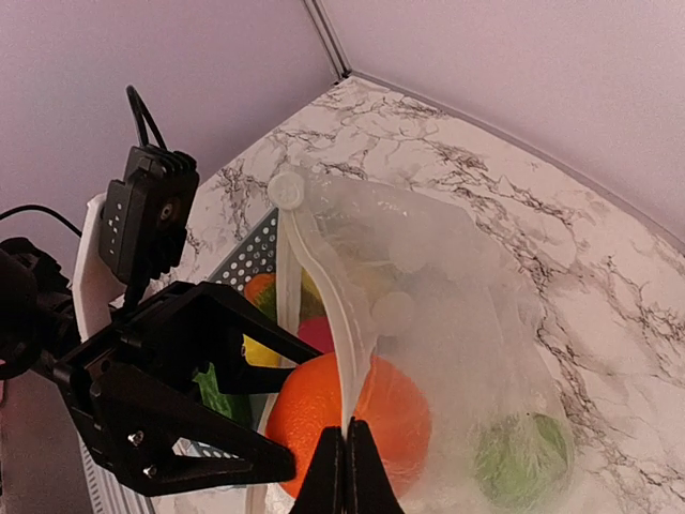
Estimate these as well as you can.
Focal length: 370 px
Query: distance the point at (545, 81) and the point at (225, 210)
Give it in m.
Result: 0.551
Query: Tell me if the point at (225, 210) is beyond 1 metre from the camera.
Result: No
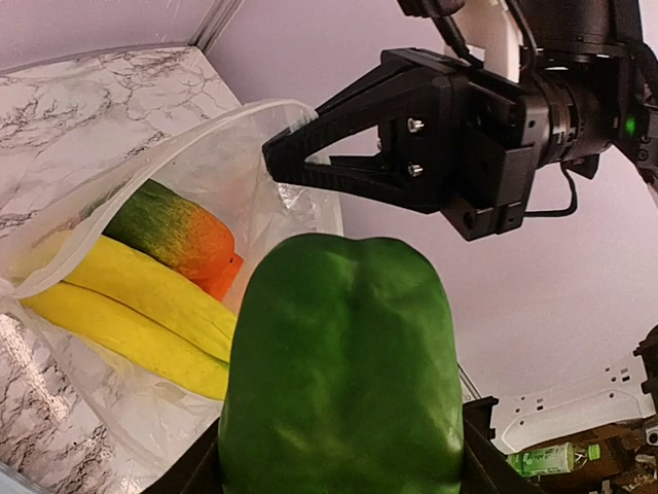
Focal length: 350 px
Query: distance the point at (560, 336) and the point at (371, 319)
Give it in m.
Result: 0.584
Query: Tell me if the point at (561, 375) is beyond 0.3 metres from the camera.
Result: Yes
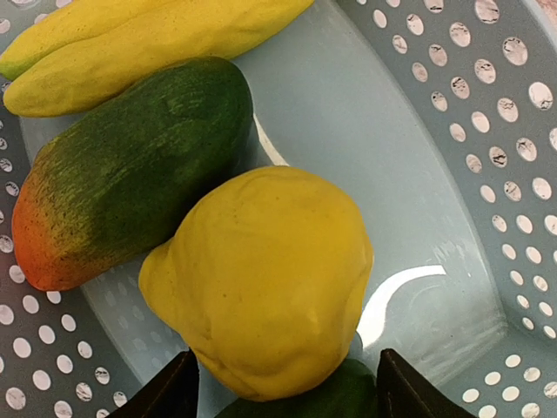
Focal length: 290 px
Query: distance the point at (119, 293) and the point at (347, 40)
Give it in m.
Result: 0.166
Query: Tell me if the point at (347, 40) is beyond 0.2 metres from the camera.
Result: No
